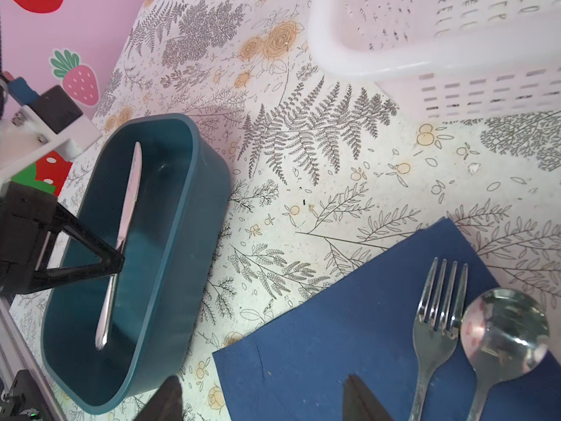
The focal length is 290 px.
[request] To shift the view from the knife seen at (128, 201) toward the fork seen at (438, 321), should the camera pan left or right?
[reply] Right
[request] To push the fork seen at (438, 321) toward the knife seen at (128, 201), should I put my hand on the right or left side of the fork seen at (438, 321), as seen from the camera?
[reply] Right
